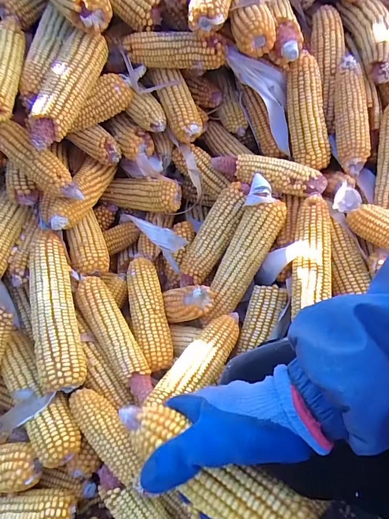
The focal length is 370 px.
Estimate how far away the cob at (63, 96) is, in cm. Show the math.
Edge pixels: (96, 34), (36, 147)
Physical span ≈ 17.6 cm
Apparent span = √((96 - 36)² + (147 - 34)²) = 128 px
Depth = focal length · physical span / apparent span = 370 · 17.6 / 128 = 50.9 cm
